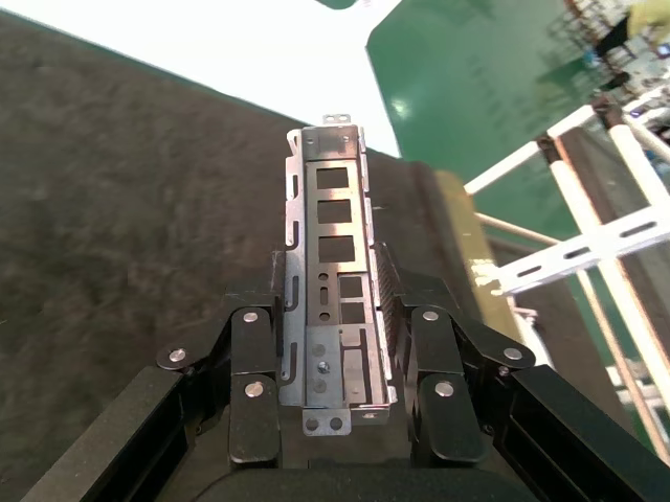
What is the depth value of the spot at pixel (47, 160)?
[A] 1.1 in [B] 7.2 in [C] 3.8 in [D] 2.0 in
B
Which object lies further away from the lens, the spot at pixel (71, 348) or the spot at pixel (36, 455)?
[A] the spot at pixel (36, 455) [B] the spot at pixel (71, 348)
B
Please report the distance between the lens and the spot at pixel (47, 92).
[A] 4.6 in [B] 13.0 in [C] 7.7 in
C
